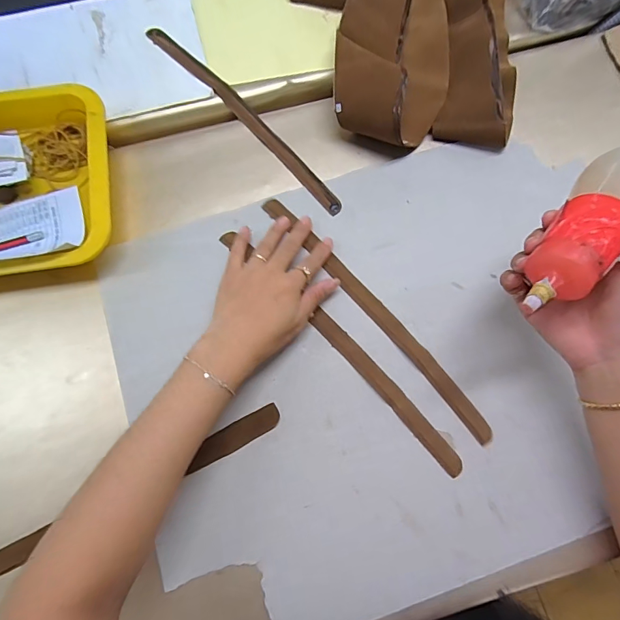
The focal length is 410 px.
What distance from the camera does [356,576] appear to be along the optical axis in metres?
0.347

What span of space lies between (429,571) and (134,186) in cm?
47.2

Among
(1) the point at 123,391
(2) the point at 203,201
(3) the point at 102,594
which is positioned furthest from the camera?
(2) the point at 203,201

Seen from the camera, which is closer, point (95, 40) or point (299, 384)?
point (299, 384)

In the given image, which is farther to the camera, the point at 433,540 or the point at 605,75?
the point at 605,75

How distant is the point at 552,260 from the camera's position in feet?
0.936

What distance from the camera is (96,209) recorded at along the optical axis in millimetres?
394

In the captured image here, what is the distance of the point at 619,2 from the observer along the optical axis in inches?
18.68

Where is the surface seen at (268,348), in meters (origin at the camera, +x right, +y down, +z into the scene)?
(-0.036, 0.034, 0.356)

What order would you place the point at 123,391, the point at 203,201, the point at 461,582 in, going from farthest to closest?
the point at 203,201
the point at 123,391
the point at 461,582

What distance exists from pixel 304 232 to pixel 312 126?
0.137 metres

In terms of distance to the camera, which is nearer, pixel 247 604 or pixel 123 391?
pixel 247 604

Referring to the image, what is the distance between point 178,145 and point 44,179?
5.76 inches

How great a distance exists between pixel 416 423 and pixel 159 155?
396 mm

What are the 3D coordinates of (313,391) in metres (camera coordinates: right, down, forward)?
(0.003, 0.077, 0.387)

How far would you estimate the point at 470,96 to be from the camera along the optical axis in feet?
1.460

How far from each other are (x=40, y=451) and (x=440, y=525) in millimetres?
365

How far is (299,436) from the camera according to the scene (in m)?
0.377

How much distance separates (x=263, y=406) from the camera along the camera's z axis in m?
0.383

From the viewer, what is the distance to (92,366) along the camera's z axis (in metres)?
0.397

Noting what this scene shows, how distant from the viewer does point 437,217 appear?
1.429ft

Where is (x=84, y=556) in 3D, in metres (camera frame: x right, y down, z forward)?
(-0.137, 0.149, 0.247)

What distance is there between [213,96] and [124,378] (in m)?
0.327
